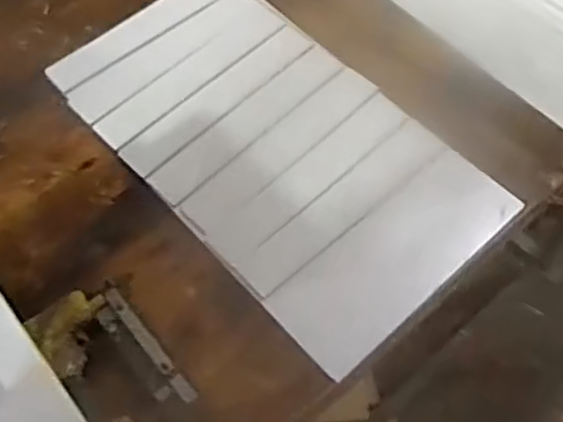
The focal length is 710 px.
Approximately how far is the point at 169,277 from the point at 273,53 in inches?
13.49

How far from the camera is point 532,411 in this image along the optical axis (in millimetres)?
1594

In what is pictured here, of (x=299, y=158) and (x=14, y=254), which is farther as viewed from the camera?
(x=299, y=158)

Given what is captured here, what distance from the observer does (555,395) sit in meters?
1.597

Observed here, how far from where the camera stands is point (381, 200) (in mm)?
816

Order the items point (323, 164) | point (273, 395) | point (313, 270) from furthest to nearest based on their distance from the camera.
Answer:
point (323, 164)
point (313, 270)
point (273, 395)

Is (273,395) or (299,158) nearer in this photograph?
(273,395)

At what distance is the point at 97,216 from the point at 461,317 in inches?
39.95

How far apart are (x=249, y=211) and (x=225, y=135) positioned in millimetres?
116

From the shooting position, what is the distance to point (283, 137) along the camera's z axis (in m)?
0.890

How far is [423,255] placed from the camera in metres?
0.771

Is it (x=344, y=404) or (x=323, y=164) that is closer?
(x=323, y=164)

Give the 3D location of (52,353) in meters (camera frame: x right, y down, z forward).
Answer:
(-0.224, 0.139, 0.711)

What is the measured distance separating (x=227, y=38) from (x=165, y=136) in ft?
0.574

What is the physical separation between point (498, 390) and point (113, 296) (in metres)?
1.129

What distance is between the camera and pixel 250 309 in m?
0.763

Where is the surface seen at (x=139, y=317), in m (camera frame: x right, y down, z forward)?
(-0.146, 0.110, 0.748)

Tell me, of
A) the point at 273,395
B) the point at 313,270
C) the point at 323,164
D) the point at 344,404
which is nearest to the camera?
the point at 273,395

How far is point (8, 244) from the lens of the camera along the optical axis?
79.3 centimetres

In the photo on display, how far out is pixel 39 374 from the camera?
22.62 inches

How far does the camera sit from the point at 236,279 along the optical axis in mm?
782

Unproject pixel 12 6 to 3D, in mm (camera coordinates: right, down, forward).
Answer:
(-377, -289, 995)

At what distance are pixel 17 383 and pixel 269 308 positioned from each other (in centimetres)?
27.2
